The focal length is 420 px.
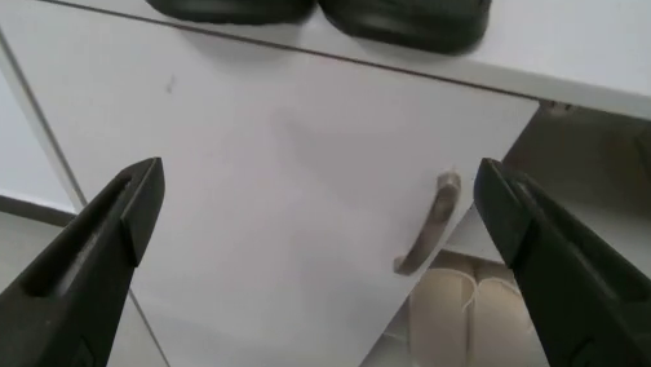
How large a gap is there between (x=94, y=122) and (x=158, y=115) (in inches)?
2.01

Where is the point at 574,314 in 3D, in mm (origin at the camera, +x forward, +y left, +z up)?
(88, -50, -26)

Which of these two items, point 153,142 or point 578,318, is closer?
point 578,318

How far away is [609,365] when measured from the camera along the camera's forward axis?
7.8cm

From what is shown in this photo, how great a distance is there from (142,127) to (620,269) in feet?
0.882

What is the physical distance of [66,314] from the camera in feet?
0.225

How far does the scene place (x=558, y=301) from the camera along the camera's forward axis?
93 millimetres

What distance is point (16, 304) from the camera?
68mm

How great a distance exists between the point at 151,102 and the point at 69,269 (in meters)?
0.200

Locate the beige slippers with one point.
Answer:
(470, 330)

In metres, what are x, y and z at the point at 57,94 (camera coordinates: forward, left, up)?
(0.265, 0.176, 0.058)

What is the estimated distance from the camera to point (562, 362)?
0.091m

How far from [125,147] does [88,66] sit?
68 mm

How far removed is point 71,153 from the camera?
12.11 inches

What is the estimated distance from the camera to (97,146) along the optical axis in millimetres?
299

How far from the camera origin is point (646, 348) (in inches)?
2.82
